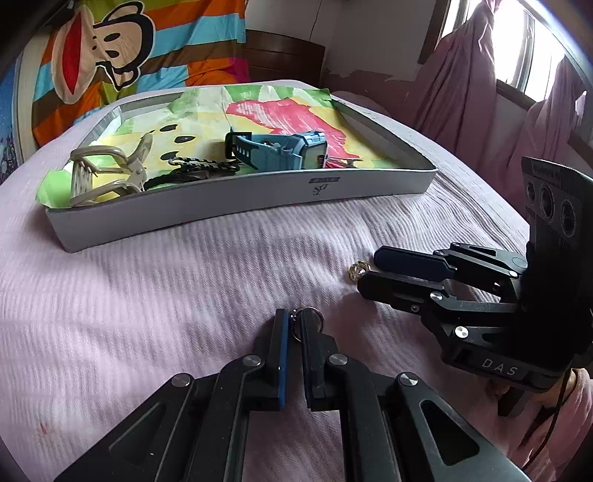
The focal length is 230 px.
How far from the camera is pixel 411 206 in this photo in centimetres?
19.5

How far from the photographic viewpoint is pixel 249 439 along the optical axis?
7.5 centimetres

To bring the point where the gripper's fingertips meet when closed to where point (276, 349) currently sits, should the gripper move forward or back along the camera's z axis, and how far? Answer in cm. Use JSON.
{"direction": "back", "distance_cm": 4.5}

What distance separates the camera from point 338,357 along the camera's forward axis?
3.11 inches

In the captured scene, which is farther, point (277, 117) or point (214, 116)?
point (277, 117)

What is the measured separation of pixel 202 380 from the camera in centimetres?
7.1

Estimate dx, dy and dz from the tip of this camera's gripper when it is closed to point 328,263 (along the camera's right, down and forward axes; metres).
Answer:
(0.022, -0.032, 0.011)

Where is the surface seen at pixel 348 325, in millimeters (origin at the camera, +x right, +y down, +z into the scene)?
(32, 38, 123)

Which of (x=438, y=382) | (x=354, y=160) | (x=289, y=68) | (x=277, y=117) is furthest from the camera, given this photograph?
(x=289, y=68)

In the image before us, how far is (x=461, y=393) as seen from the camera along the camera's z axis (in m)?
0.099

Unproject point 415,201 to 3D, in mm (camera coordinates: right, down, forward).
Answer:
(123, -57, 201)

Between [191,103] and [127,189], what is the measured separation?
9.05 inches

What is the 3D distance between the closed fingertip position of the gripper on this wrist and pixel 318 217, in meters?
0.071

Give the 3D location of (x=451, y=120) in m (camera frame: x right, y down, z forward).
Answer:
(0.668, -0.580, 0.652)

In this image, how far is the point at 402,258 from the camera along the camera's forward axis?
14.2cm

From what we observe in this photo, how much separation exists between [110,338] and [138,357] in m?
0.017

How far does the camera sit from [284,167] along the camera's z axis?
0.453 feet

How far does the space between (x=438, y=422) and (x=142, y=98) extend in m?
0.399

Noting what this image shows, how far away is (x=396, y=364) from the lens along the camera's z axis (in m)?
0.115

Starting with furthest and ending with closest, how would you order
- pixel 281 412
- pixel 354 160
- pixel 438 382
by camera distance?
1. pixel 354 160
2. pixel 438 382
3. pixel 281 412

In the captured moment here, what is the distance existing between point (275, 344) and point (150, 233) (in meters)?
0.098

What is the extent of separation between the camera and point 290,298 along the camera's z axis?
125mm

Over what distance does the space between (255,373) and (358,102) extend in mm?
1281

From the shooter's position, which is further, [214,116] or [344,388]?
[214,116]

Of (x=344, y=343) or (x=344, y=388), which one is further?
(x=344, y=343)

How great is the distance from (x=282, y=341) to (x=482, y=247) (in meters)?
0.176

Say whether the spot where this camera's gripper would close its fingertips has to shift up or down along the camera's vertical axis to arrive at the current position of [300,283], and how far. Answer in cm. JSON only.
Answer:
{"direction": "up", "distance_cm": 2.0}
